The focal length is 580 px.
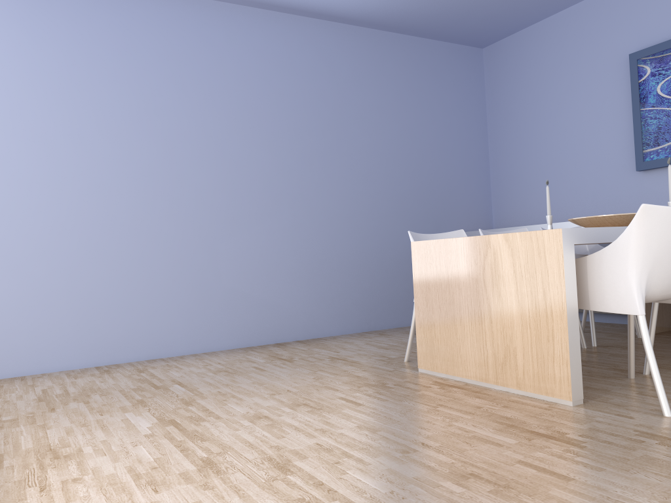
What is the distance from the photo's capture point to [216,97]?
447 cm

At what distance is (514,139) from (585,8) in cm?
126

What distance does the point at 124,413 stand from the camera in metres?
2.62

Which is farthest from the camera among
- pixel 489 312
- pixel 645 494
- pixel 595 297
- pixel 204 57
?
pixel 204 57

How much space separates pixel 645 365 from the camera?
2832mm

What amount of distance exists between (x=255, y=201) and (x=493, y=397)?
2.65m

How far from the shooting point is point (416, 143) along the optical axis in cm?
542

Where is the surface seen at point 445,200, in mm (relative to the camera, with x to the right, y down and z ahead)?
(1050, -486, 5561)

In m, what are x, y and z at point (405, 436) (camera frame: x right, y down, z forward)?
(0.25, 0.66, 2.07)

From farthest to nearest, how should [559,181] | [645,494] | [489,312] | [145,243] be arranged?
[559,181] > [145,243] > [489,312] > [645,494]

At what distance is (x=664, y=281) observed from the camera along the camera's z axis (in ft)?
7.50

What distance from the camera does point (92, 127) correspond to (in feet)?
13.2

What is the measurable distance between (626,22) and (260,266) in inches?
136

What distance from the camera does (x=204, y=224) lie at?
14.4 ft

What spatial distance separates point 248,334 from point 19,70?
2407 millimetres

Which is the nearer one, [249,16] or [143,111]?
[143,111]

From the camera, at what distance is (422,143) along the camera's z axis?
5455mm

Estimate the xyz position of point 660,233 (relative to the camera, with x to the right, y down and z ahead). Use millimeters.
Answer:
(1253, -69, 2238)

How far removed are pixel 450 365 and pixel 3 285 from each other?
2.83m

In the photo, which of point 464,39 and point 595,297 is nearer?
point 595,297

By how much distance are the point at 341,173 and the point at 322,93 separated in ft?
2.27

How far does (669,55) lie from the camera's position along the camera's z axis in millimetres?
4198

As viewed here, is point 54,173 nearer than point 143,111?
Yes
